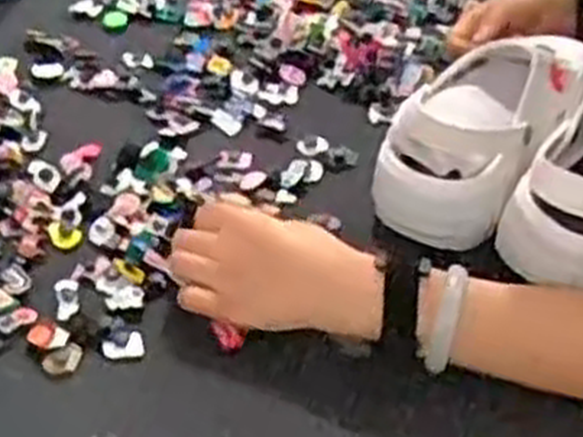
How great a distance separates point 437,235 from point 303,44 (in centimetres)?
27.8

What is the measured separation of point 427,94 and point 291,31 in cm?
23.0

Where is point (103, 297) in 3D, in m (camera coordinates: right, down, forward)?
(-0.129, 0.054, 0.721)

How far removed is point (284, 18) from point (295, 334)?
40.6cm

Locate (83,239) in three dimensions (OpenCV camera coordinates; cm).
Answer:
(-15.2, 1.6, 76.6)

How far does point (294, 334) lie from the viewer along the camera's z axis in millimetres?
693

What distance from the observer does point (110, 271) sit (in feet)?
2.437

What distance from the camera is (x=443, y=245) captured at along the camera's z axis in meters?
0.782

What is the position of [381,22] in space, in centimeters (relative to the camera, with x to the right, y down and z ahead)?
(8.6, -18.8, 101.7)

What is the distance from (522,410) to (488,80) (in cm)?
29.1

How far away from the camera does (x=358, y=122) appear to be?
91.3 centimetres

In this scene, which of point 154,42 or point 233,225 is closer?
point 233,225

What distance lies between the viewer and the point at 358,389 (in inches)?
27.02

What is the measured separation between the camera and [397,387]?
68.8 cm

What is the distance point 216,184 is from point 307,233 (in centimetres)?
14.3

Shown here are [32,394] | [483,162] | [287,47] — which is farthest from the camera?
[287,47]

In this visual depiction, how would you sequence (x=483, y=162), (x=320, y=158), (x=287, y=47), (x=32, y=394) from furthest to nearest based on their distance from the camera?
(x=287, y=47), (x=320, y=158), (x=483, y=162), (x=32, y=394)

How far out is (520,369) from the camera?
69.4cm

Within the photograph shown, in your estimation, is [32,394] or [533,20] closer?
[32,394]

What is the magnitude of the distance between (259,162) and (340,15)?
0.774ft

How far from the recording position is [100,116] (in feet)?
2.895

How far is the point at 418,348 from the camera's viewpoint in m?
0.690

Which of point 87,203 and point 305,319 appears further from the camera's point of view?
point 87,203
